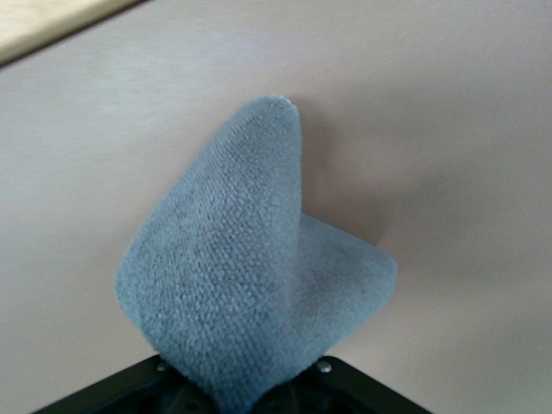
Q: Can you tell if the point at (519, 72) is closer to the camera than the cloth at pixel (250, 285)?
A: Nope.
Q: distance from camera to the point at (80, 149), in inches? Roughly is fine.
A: It's roughly 8in from the lens.
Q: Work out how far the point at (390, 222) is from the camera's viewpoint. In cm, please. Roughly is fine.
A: Estimated at 22cm.
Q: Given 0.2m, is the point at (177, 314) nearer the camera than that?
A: Yep.
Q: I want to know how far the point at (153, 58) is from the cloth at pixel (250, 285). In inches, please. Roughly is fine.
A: 6in or so.
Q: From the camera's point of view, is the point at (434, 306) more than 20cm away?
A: Yep.
